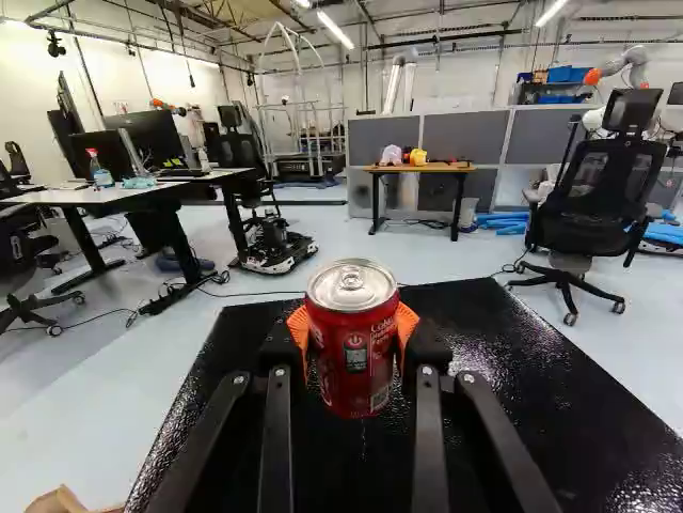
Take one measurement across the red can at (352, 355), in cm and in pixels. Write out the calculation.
Physical span ≈ 11.6 cm
Edge pixels: (352, 259), (352, 417)
Span in the image = 417 - 259 = 158 px
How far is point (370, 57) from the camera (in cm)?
602.6
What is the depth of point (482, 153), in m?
2.669
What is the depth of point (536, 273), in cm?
195.4
